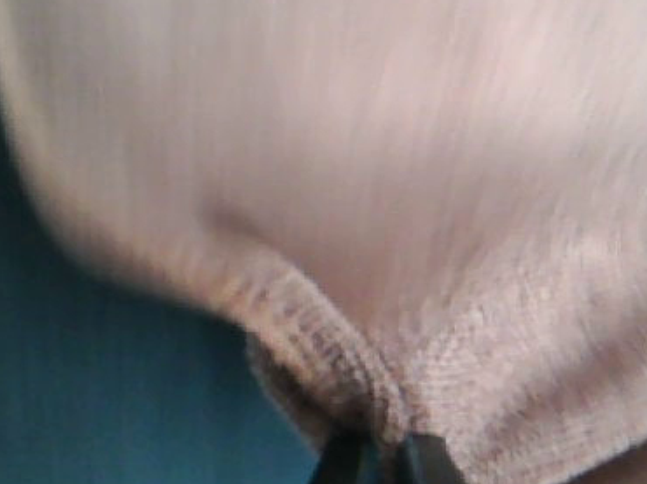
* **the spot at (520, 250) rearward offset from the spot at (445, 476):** 65 mm
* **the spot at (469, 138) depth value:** 158 mm
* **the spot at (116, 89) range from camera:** 133 mm
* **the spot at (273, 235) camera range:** 146 mm
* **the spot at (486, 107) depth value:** 158 mm
